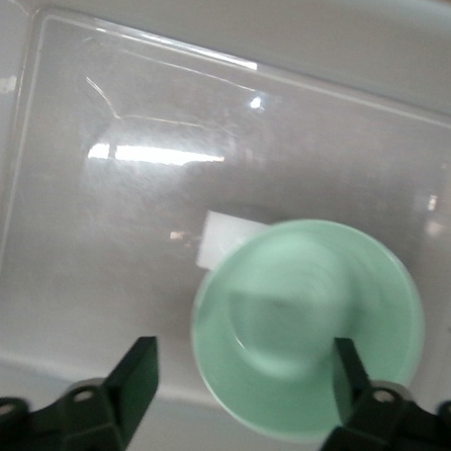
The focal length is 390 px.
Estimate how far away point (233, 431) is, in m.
0.244
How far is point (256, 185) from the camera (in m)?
0.245
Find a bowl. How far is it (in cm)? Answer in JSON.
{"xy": [307, 329], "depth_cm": 25.6}
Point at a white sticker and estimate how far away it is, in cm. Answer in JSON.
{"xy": [226, 239], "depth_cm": 24.8}
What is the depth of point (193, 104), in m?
0.238
